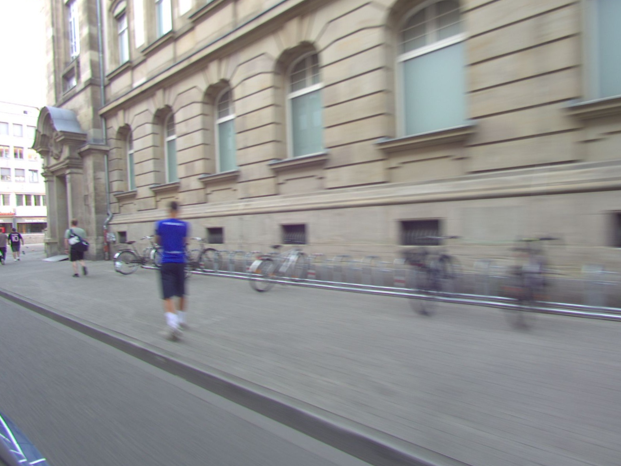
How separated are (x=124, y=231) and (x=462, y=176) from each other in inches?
541

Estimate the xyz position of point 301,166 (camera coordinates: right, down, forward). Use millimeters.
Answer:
(-224, -1571, 9592)

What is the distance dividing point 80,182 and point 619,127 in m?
19.4

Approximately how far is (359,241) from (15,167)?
67410 millimetres

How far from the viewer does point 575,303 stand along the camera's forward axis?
5.54 metres

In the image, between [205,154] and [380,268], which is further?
[205,154]

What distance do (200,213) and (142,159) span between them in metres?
4.82

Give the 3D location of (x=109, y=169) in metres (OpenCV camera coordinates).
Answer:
(-8.91, -2.74, 17.61)

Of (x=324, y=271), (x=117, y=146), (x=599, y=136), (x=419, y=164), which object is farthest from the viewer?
(x=117, y=146)

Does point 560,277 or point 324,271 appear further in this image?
point 324,271

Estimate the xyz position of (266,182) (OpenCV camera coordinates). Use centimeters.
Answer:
(-116, -131, 1051)

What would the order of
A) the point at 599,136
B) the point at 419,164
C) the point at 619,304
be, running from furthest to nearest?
the point at 419,164
the point at 599,136
the point at 619,304

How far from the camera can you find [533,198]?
602 centimetres

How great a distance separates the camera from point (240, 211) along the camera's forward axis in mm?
11041

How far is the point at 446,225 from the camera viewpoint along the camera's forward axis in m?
7.05

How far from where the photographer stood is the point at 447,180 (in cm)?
714

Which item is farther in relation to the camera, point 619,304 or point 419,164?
point 419,164

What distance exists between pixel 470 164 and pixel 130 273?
10.1 meters

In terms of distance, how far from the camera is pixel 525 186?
6.12m

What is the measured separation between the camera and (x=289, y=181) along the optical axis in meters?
10.1

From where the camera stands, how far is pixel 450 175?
23.6 ft

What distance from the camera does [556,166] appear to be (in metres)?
5.99

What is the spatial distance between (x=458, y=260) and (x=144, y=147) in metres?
12.9
